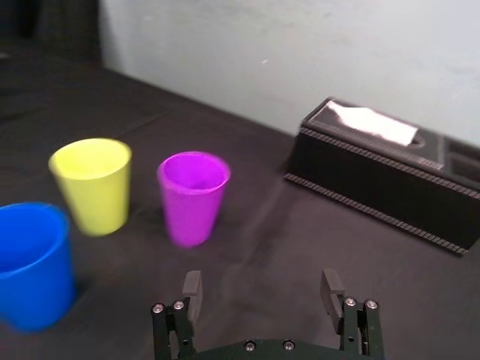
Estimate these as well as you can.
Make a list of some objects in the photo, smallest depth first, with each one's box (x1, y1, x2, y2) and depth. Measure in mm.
- blue cup: [0, 202, 75, 332]; 187 mm
- yellow cup: [49, 138, 131, 236]; 306 mm
- purple cup: [157, 152, 230, 248]; 320 mm
- black tissue box: [285, 98, 480, 254]; 335 mm
- white tissue: [327, 101, 418, 146]; 390 mm

